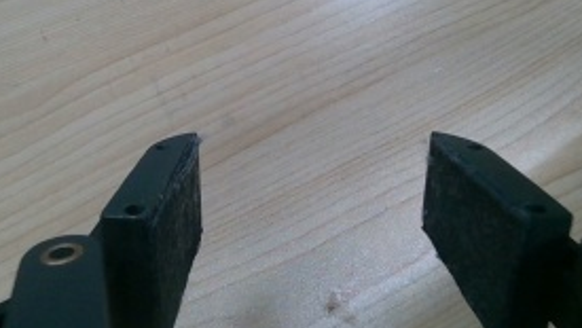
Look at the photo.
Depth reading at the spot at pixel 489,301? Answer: Roughly 8.2 centimetres from the viewpoint.
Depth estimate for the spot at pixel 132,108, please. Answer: Around 18.9 centimetres.
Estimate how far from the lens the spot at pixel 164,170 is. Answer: Estimated at 8.6 centimetres.
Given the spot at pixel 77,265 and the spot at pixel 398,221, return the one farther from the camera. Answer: The spot at pixel 398,221 is more distant.
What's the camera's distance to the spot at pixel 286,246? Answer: 15.2 centimetres or so.
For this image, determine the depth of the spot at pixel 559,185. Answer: The camera is 15.6 centimetres from the spot at pixel 559,185.
